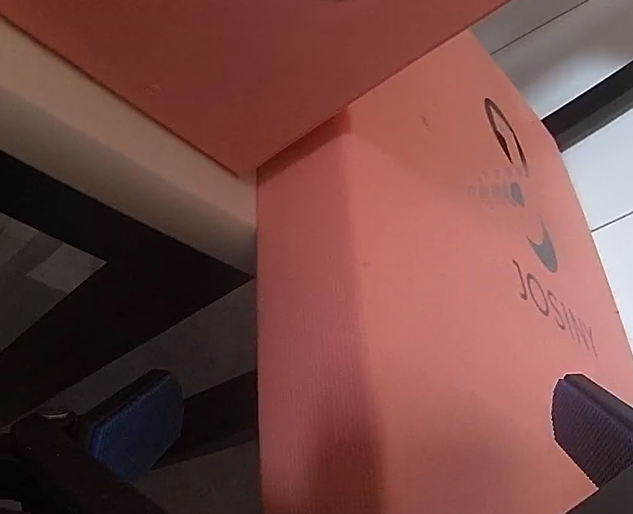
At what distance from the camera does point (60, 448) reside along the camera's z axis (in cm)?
8.7

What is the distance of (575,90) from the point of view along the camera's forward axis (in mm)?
699

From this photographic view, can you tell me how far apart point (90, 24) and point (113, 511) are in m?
0.092

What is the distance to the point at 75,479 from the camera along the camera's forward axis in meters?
0.079

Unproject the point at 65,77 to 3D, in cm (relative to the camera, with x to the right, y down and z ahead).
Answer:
(-5.5, -3.8, 12.1)

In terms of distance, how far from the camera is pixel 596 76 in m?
0.682

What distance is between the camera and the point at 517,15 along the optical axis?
0.816 m

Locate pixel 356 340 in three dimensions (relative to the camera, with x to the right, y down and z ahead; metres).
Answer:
(0.008, 0.017, 0.126)

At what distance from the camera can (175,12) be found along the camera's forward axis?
115 mm

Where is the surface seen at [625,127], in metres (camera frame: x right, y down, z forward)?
(0.351, -0.148, 0.624)

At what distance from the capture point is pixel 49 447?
0.087 meters

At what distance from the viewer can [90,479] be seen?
0.260 feet

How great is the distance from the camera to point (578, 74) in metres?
0.703
